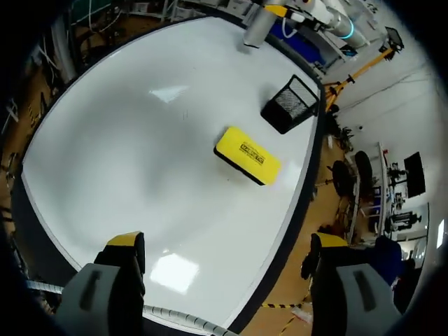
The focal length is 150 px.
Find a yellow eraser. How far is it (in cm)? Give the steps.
Location: (235, 147)
Edge pixels: (222, 137), (276, 176)
Size in the image = sqrt((276 - 222)^2 + (176 - 137)^2) = 67 px
Actual size: about 10.9 cm
Depth = focal length * actual size / size in the image = 150 * 10.9 / 67 = 24.4 cm
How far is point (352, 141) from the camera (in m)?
2.113
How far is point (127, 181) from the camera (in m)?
0.180
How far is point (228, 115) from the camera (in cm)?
26.7
